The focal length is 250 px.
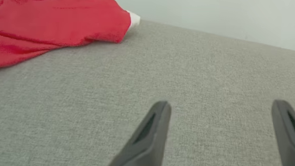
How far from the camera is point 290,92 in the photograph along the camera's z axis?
0.28m

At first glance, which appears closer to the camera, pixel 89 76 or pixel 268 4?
pixel 89 76

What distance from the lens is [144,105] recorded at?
24.8 cm

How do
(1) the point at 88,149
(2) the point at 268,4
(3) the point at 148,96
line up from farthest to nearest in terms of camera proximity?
(2) the point at 268,4 > (3) the point at 148,96 > (1) the point at 88,149

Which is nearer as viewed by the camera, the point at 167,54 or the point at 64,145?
the point at 64,145

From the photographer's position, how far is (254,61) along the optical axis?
0.33 m

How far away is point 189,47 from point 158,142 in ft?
0.91

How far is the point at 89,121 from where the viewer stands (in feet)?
0.75

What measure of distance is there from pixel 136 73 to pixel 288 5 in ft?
1.55

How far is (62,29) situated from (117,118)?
0.470 feet

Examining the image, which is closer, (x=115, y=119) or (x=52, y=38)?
(x=115, y=119)

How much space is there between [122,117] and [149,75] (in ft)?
0.22

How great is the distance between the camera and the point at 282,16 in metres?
0.57

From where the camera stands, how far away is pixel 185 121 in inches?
9.20

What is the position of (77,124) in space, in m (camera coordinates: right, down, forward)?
(-0.054, 0.033, 0.226)

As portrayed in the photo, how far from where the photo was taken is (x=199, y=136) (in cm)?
22.0

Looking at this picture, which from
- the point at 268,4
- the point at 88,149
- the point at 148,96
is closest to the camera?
the point at 88,149

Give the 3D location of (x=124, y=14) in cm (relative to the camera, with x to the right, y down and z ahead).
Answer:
(-2.7, -8.8, 33.9)

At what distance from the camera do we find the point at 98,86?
0.27 meters

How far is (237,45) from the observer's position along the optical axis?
0.36 metres

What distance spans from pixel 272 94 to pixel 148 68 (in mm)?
145

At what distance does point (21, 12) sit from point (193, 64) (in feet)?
0.67

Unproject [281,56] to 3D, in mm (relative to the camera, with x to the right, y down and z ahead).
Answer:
(199, -39, 348)
